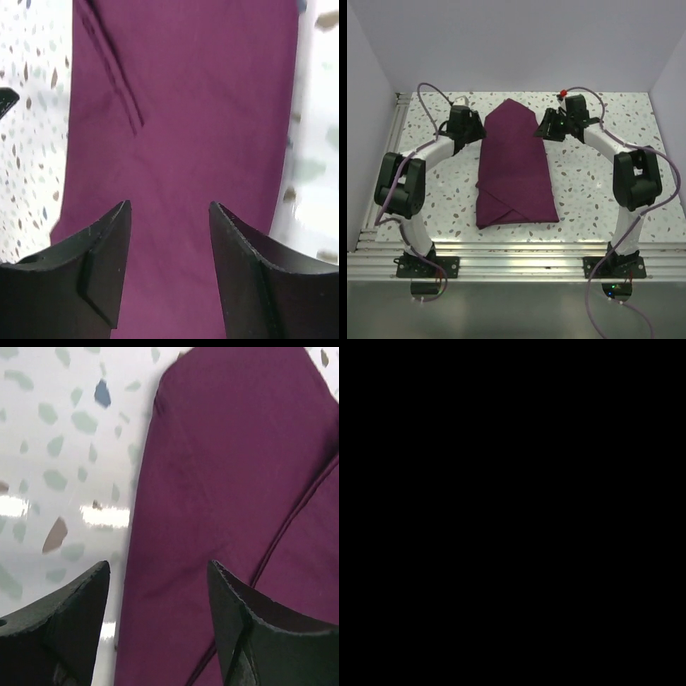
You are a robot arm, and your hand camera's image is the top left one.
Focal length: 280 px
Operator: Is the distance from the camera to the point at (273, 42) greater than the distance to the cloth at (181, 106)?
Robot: no
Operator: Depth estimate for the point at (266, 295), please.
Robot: Depth: 2.3 inches.
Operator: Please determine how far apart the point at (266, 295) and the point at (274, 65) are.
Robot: Roughly 7.2 inches in a straight line.
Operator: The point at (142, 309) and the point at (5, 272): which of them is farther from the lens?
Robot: The farther one is the point at (142, 309).
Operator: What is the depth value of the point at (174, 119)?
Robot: About 10.2 inches from the camera.
